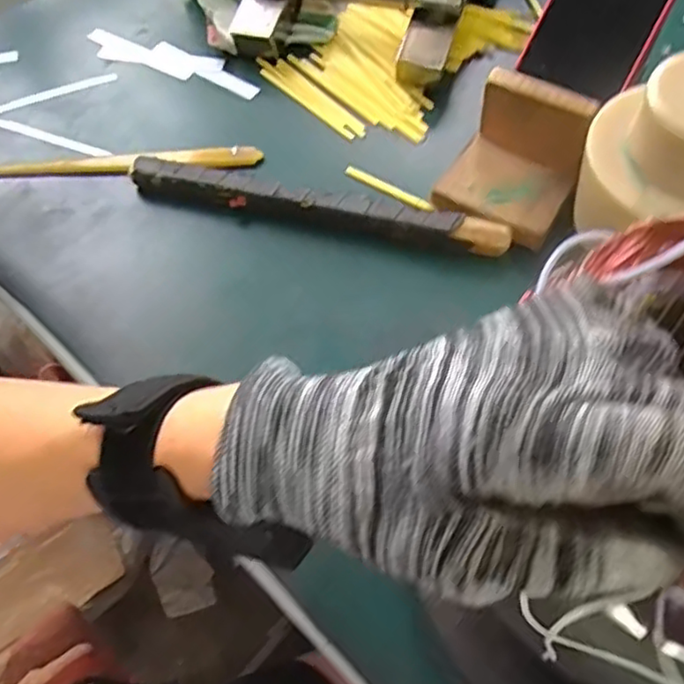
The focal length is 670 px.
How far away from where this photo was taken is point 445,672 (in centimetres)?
31.4

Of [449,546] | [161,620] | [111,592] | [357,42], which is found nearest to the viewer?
[449,546]

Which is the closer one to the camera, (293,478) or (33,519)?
(293,478)

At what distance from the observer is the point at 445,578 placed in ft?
0.580

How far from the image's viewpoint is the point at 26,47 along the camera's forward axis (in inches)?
22.57

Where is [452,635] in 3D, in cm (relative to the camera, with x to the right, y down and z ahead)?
(5.2, 13.8, 31.5)

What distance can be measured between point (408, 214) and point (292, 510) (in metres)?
0.287

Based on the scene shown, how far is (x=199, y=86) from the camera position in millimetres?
555

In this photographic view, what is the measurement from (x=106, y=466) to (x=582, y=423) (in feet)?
0.497

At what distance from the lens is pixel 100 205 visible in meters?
0.481

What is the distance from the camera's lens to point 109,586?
2.313ft

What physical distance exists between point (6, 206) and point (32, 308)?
0.310ft

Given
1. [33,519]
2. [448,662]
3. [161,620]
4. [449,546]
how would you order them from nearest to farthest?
[449,546], [33,519], [448,662], [161,620]

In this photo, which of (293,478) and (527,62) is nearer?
(293,478)

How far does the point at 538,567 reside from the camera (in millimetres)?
171

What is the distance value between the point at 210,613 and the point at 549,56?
34.99 inches

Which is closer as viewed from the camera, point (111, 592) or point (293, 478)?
point (293, 478)

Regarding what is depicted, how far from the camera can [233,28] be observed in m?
0.549

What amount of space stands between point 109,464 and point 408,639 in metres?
0.181

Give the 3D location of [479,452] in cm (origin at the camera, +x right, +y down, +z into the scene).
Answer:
(3.4, 2.7, 16.5)

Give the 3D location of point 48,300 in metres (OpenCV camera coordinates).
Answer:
(-0.192, -0.027, 0.439)

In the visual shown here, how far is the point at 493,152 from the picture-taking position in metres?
0.474

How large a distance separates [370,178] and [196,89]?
183 mm
